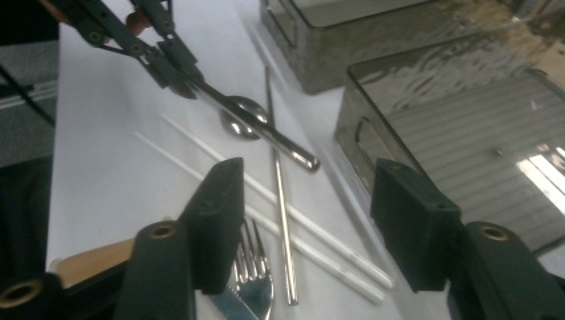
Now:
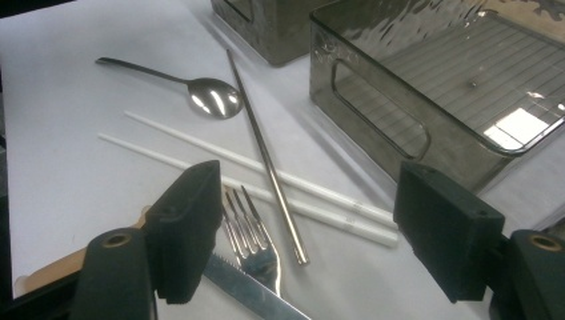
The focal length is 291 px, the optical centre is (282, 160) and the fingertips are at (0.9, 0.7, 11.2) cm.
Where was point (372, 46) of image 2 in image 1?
[405, 94]
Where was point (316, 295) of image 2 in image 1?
out of view
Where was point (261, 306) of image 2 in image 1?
out of view
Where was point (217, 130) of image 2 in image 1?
[241, 150]
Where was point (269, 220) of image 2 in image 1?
[271, 251]
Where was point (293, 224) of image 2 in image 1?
[291, 261]
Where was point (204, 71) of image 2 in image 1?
[241, 85]
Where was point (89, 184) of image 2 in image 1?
[121, 182]
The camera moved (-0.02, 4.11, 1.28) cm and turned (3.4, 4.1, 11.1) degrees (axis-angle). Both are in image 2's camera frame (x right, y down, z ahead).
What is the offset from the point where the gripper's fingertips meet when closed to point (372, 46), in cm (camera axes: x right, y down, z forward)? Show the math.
Same point in image 1: (405, 94)
Lens distortion: small
Corrected for the turn = (405, 94) rotated by (-3.4, -4.1, -11.1) degrees = (367, 94)
Shift in y = 94 - 46 = 48 px
Pixels from centre = 94 - 160 = -66 px
Depth = (focal length * move down - pixels from centre * move ahead) / shift = (291 * 4.11 - (-66) * 1.28) / 48 = (1196.01 - (-84.48)) / 48 = 1280.49 / 48 = 26.7 cm
Right of the camera: about 8.4 cm
Down from the camera: about -10.6 cm
From the fingertips = (right, down, depth) - fingertips = (8.4, -10.6, 26.7) - (0.9, 0.7, 11.2) = (7.5, -11.3, 15.5) cm
If I closed now, would that point be between the fingertips? no
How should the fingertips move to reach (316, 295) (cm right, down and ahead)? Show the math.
Same point in image 1: out of view, so can't triangulate
Depth by eye: about 16.7 cm
Right of the camera = (x - centre x) * depth / focal length = (316 - 282) * 16.7 / 291 = 2.0 cm
Down from the camera = (y - centre y) * depth / focal length = (295 - 160) * 16.7 / 291 = 7.7 cm
From the fingertips = (right, down, depth) - fingertips = (2.0, 7.7, 16.7) - (0.9, 0.7, 11.2) = (1.1, 7.0, 5.5) cm
If I closed now, would that point be between the fingertips? no
